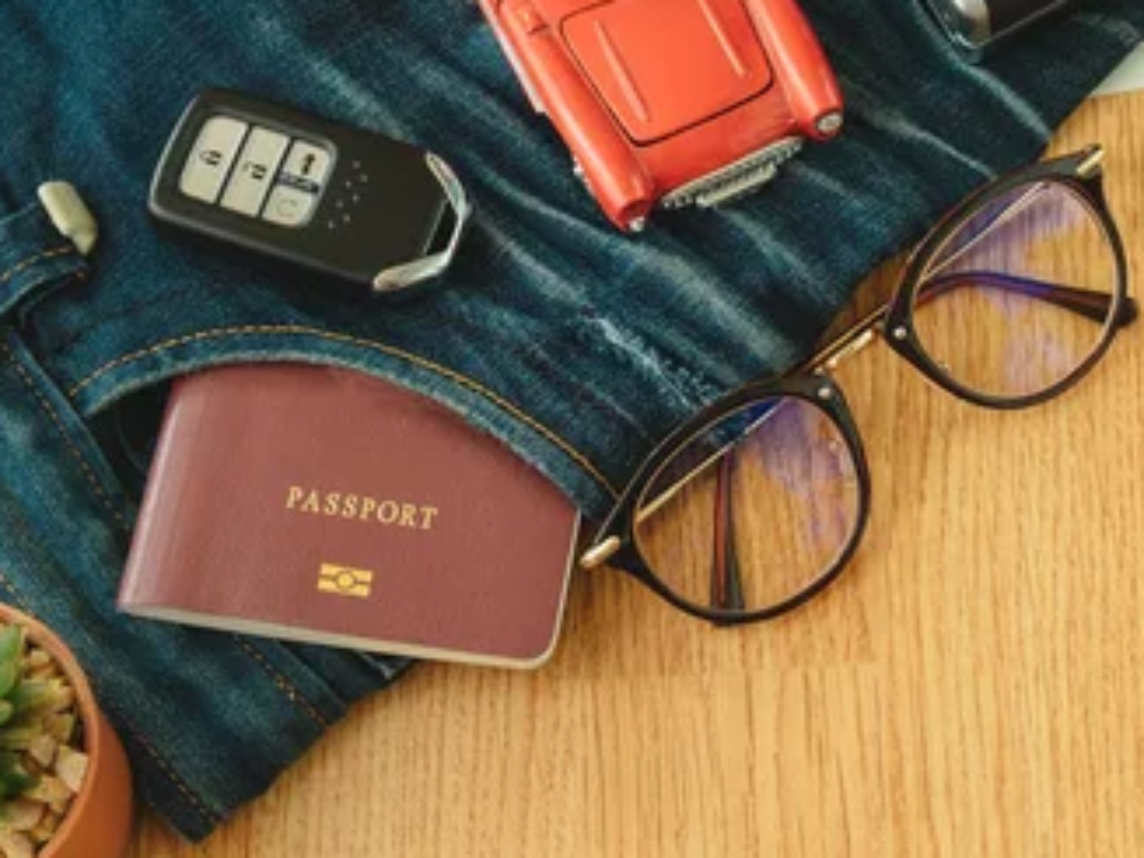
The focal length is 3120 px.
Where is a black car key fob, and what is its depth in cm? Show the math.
Pixel: (309, 190)
Endpoints: (166, 152), (460, 232)
Span in the image = √((460 - 166)² + (232 - 152)²) = 305 px
True span ≈ 6.2 cm
Depth = focal length × true span / span in the image = 3120 × 6.2 / 305 = 63.4 cm
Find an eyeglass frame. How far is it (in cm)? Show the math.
Pixel: (834, 400)
Endpoints: (589, 569), (1107, 204)
Span in the image = √((1107 - 589)² + (569 - 204)²) = 634 px
True span ≈ 13.1 cm
Depth = focal length × true span / span in the image = 3120 × 13.1 / 634 = 64.5 cm
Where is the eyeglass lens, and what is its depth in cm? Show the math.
Pixel: (750, 506)
Endpoints: (659, 579), (844, 439)
Span in the image = √((844 - 659)² + (579 - 439)²) = 232 px
True span ≈ 4.8 cm
Depth = focal length × true span / span in the image = 3120 × 4.8 / 232 = 64.6 cm
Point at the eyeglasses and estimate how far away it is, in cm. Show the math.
Pixel: (799, 429)
Endpoints: (645, 583), (1107, 211)
Span in the image = √((1107 - 645)² + (583 - 211)²) = 593 px
True span ≈ 12.4 cm
Depth = focal length × true span / span in the image = 3120 × 12.4 / 593 = 65.2 cm
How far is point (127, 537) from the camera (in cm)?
63.3
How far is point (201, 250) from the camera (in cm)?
64.0
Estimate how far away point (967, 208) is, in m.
0.65
